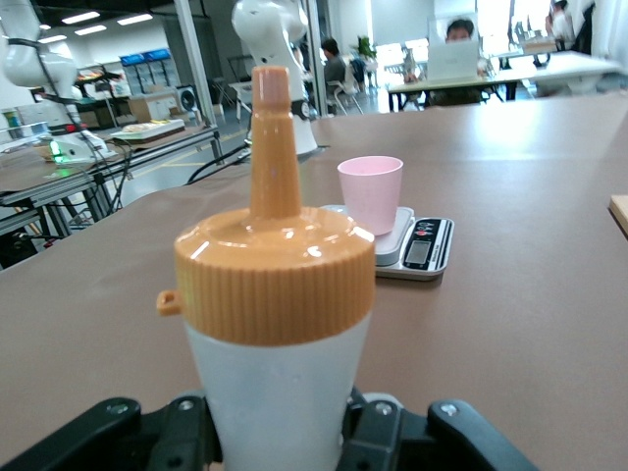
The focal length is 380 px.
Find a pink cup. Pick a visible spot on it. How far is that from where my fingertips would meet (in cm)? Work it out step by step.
Where the fingertips would meet: pixel (291, 375), depth ~ 16.4 cm
Pink cup: pixel (369, 179), depth ~ 42.1 cm
Forward = object depth - fingertip depth = 42.1 - 16.4 = 25.7 cm
Right of the fingertips ~ 6.9 cm
Down from the fingertips ~ -12.4 cm
Straight-line distance = sqrt(forward**2 + right**2 + down**2) = sqrt(25.7**2 + 6.9**2 + (-12.4)**2) = 29.4 cm
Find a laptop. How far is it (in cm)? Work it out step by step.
Location: (452, 61)
Edge pixels: (452, 42), (452, 80)
Size in the image = 80 - 42 = 38 px
Real size ~ 23.0 cm
Distance from the camera = focal length * real size / size in the image = 380 * 23.0 / 38 = 230.0 cm
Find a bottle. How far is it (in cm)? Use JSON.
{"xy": [273, 294], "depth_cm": 7.4}
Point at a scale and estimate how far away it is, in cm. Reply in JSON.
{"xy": [413, 252], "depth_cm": 45.4}
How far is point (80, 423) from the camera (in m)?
0.10
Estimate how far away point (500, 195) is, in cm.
63.1
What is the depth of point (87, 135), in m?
1.44
